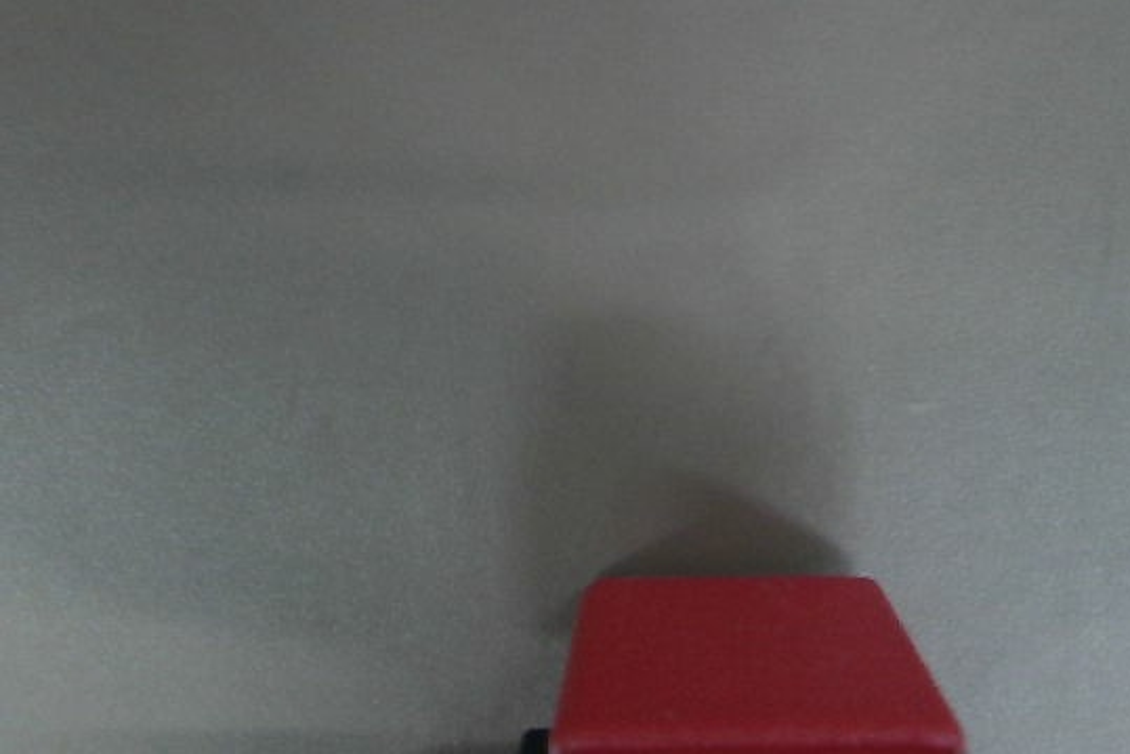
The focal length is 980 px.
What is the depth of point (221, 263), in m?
0.157
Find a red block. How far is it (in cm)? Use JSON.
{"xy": [746, 671], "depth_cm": 12.9}
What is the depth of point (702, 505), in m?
0.166
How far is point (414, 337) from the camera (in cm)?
16.0
